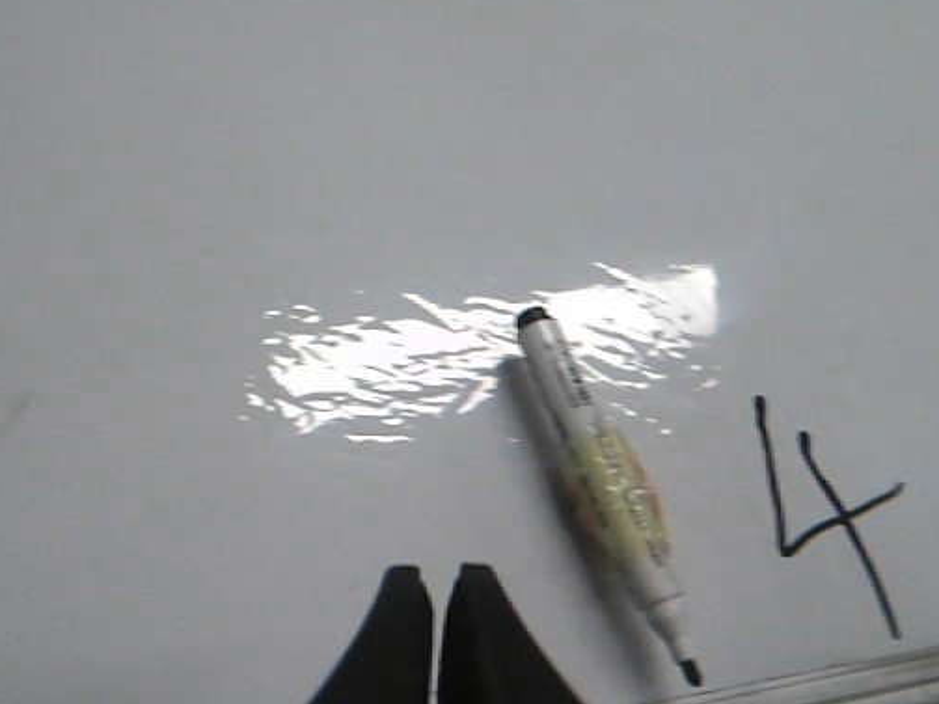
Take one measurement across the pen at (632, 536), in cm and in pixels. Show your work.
Actual size ~ 13.2 cm
Endpoints: (527, 309), (700, 682)
Size in pixels = sqrt((700 - 527)**2 + (682 - 309)**2) = 411 px
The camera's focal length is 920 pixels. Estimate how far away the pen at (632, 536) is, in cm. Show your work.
Depth = focal length * actual size / size in pixels = 920 * 13.2 / 411 = 29.5 cm
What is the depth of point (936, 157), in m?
0.399
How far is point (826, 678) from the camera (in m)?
0.301
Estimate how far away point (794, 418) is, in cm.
33.9
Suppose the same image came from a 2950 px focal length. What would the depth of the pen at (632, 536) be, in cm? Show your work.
Depth = focal length * actual size / size in pixels = 2950 * 13.2 / 411 = 94.7 cm
